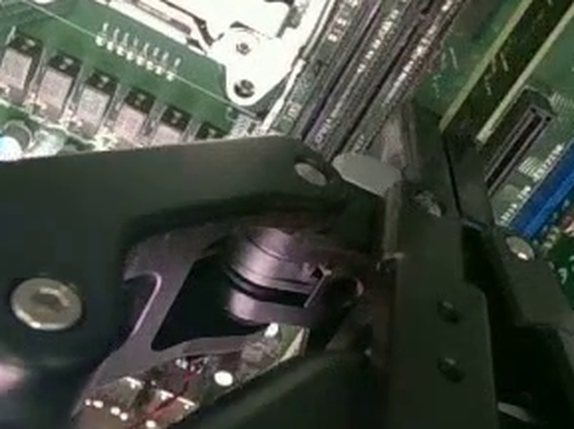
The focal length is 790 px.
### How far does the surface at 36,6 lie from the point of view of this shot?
20.3 cm

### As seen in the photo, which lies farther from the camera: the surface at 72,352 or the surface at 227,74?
the surface at 227,74

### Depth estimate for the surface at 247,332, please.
11.2 cm

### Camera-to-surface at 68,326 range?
7.5 cm

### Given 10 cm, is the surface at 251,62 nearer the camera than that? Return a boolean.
false

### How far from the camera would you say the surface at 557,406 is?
9.2 cm

